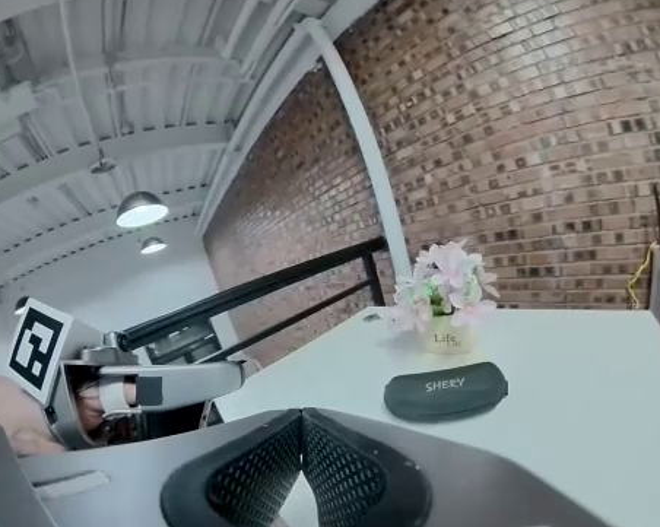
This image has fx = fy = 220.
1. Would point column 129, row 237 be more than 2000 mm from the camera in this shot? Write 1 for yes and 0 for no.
1
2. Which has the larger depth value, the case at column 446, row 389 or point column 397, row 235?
I'd go with point column 397, row 235.
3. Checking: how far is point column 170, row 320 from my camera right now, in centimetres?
The depth is 66.0 cm.
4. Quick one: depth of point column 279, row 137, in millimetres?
That's 1874 mm.
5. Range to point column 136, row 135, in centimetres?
173.8 cm or so.
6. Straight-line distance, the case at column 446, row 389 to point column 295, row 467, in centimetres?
I'd say 22.0 cm.
